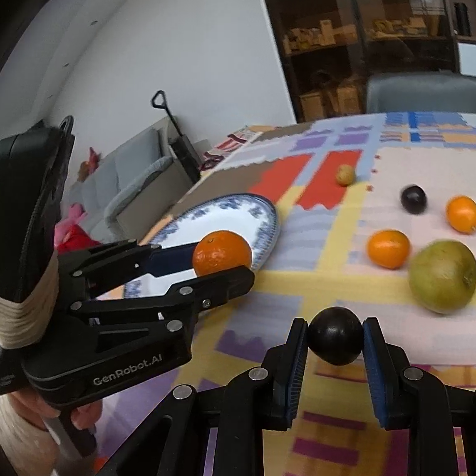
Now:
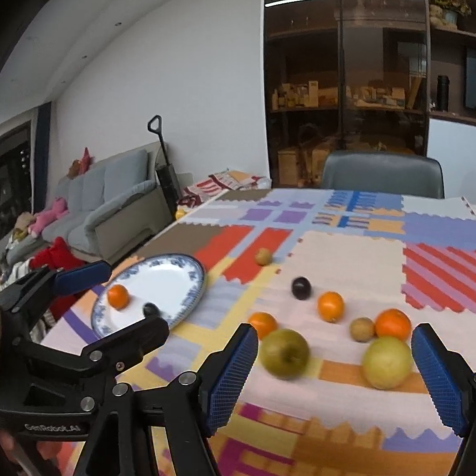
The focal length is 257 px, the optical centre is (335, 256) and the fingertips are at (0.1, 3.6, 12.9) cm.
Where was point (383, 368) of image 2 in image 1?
out of view
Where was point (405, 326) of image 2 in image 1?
out of view
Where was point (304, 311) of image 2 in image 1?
[429, 225]
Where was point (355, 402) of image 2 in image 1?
out of view
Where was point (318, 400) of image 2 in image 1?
out of view
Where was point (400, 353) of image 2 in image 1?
out of view
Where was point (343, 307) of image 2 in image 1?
out of view
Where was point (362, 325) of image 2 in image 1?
out of view
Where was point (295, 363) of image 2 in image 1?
[469, 285]
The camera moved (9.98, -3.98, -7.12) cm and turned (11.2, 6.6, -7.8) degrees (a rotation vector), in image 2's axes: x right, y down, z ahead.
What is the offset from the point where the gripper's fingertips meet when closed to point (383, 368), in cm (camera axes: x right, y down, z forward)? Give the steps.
In image 1: out of view, so can't triangulate
Depth ≈ 20.3 cm
Right of the camera ≈ 4.2 cm
Down from the camera ≈ 9.6 cm
Offset = (right, down, depth) - fingertips = (4.2, 9.6, 20.3) - (0.1, 3.6, 12.9) = (4.1, 6.0, 7.4) cm
Would closing now pinch that exact spot? no
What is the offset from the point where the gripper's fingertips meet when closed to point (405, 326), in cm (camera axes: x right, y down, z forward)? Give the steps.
In image 1: out of view, so can't triangulate
Depth ≈ 25.4 cm
Right of the camera ≈ 7.3 cm
Down from the camera ≈ 7.2 cm
Offset = (right, down, depth) - fingertips = (7.3, 7.2, 25.4) - (0.1, 3.6, 12.9) = (7.2, 3.6, 12.5) cm
Would closing now pinch that exact spot? no
